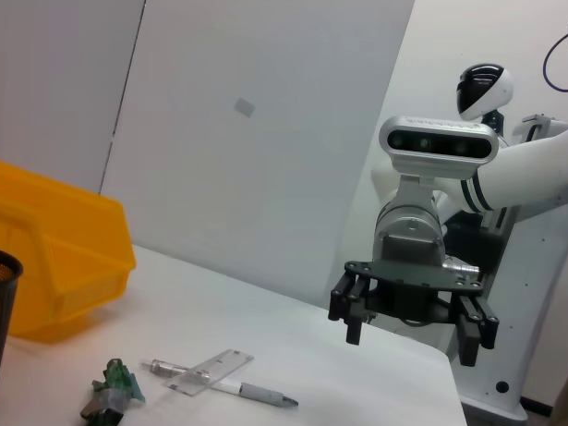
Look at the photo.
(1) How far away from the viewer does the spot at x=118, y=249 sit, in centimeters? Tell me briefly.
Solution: Depth: 60.5 centimeters.
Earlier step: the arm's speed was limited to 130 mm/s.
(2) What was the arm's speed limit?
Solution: 130 mm/s
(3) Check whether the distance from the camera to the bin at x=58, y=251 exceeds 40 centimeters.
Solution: Yes.
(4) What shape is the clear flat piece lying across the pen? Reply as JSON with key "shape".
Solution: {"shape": "rectangular"}
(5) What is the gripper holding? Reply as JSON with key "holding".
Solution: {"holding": null}
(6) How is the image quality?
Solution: The image is a little soft and grainy, but the main objects are clear.
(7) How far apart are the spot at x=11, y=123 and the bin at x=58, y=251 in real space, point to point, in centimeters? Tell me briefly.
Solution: It's about 18.7 centimeters.
